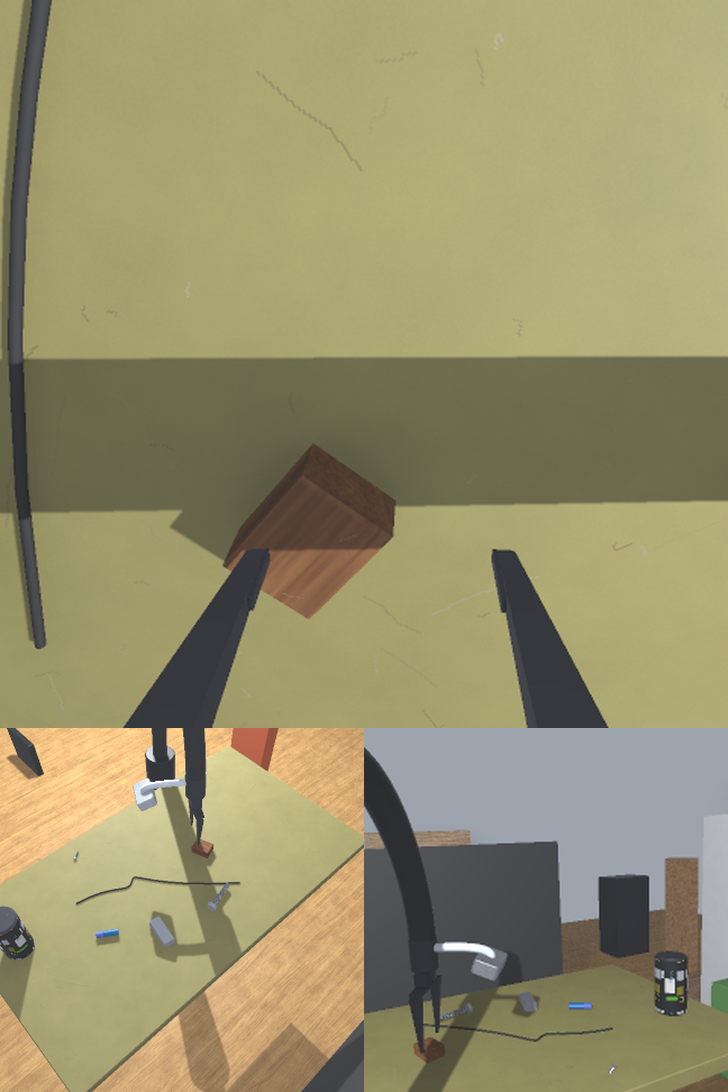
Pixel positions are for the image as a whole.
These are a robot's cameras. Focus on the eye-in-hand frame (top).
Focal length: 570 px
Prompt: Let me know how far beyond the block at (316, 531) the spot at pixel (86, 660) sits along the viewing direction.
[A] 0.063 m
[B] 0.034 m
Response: A

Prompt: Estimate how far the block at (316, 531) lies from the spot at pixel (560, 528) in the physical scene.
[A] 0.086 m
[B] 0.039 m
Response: A

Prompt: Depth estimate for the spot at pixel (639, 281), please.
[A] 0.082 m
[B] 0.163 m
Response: B

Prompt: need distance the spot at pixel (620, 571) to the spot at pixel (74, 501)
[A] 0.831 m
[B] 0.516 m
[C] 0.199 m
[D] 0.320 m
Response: C

